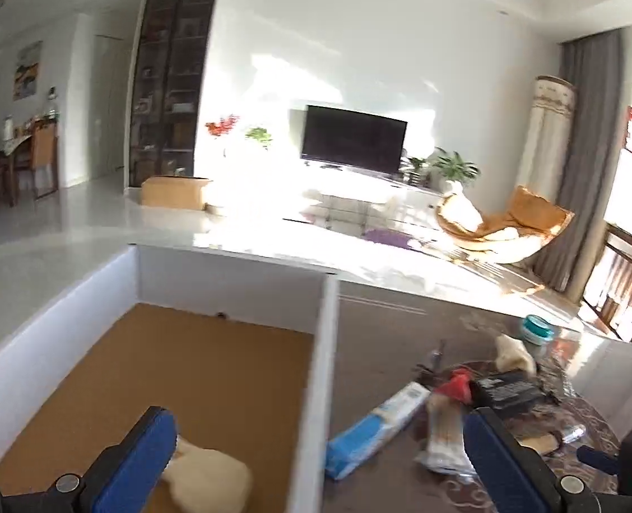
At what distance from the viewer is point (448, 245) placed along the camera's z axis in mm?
2459

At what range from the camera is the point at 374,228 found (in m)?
2.863

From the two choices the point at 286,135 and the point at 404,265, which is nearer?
the point at 404,265

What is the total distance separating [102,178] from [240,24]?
2.609 metres

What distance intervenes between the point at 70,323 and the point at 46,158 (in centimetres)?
409.0

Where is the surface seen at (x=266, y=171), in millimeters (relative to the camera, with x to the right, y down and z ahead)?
(-425, -745, 2924)

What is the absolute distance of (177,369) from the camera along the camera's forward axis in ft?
1.216

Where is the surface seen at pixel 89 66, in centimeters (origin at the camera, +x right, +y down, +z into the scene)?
(-272.1, -248.2, 309.9)

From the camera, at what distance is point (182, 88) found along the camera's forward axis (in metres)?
2.774

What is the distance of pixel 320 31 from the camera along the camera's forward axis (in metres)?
2.612

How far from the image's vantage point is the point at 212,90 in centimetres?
284.6

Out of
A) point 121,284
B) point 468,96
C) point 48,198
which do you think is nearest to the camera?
point 121,284

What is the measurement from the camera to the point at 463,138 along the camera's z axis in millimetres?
2776

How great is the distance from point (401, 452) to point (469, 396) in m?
0.109

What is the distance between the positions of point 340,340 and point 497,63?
323.6 cm

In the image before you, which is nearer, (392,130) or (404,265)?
(404,265)

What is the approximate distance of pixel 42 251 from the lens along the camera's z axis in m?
1.916

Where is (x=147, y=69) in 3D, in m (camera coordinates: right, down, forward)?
(-1.593, -1.875, 2.703)

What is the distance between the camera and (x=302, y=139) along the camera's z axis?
2.924 m

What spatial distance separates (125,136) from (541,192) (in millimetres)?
3854

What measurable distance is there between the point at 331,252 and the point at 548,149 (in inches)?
80.69

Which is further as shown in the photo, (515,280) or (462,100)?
(462,100)

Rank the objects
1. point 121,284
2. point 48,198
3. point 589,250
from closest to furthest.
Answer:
point 121,284, point 589,250, point 48,198
